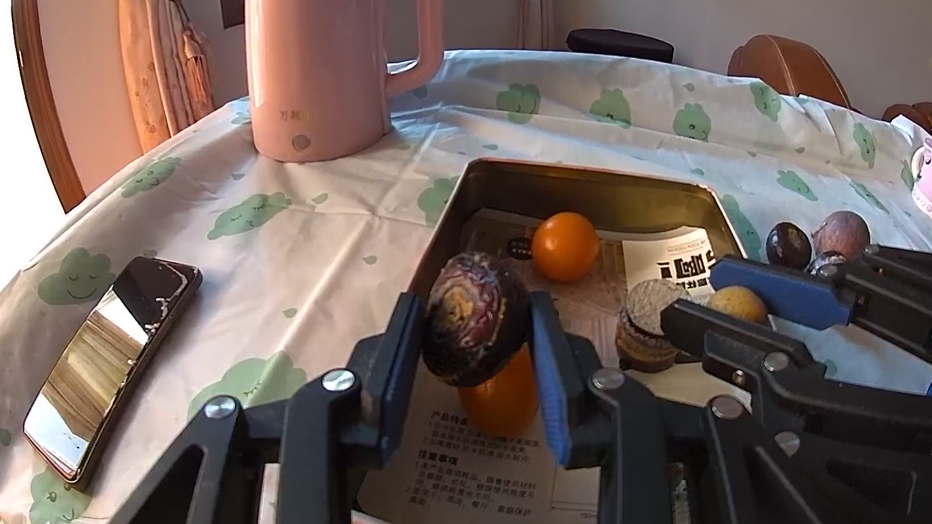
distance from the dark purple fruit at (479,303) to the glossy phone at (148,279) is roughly 8.7 inches
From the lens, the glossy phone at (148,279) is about 7.4 inches away.
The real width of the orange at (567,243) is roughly 1.5 inches.
